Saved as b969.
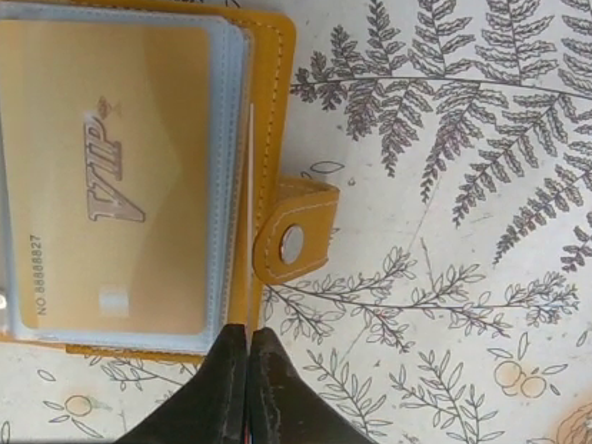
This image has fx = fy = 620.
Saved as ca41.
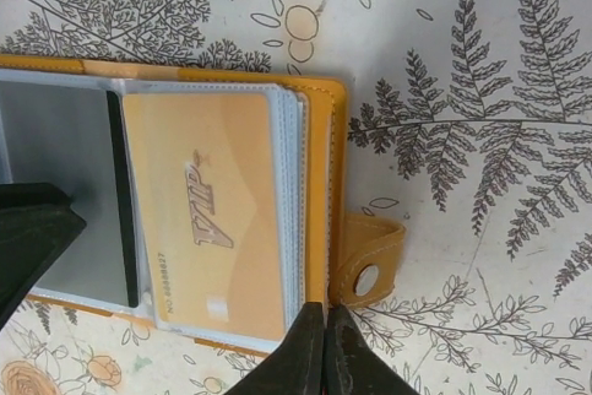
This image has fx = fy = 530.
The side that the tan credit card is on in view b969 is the left.
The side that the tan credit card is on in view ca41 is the left.
